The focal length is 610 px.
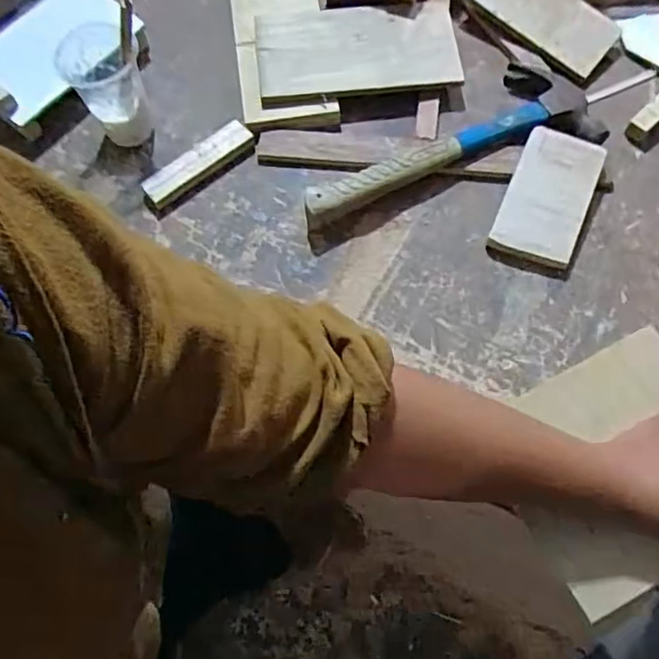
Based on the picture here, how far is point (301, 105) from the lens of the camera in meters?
0.582

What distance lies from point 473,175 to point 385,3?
0.677ft

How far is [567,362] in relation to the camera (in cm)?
49.8

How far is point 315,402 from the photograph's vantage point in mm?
309

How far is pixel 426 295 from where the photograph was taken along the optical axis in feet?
1.723

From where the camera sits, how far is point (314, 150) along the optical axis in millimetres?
577

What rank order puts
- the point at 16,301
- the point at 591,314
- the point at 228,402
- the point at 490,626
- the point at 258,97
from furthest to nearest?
the point at 490,626
the point at 258,97
the point at 591,314
the point at 228,402
the point at 16,301

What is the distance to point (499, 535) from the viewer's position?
45.07 inches

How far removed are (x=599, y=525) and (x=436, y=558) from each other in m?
0.788

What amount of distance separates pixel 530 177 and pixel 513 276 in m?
0.091

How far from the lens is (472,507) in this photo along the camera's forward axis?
3.804 feet

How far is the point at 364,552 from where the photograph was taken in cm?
118.7

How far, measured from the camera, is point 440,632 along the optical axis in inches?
44.40

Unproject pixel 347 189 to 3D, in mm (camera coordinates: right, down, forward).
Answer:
(15, -121, 530)

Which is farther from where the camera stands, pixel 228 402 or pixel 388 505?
pixel 388 505

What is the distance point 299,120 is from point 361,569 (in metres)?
0.899

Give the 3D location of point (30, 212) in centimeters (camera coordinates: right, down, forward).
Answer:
(-9.7, -3.8, 19.9)

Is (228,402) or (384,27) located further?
(384,27)

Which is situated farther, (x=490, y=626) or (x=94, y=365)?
(x=490, y=626)

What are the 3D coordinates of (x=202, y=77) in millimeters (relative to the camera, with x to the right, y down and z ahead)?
(-128, -254, 618)

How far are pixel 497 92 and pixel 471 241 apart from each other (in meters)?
0.162

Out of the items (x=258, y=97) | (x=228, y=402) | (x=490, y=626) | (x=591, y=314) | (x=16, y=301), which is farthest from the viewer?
(x=490, y=626)

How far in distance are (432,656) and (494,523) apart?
10.39 inches
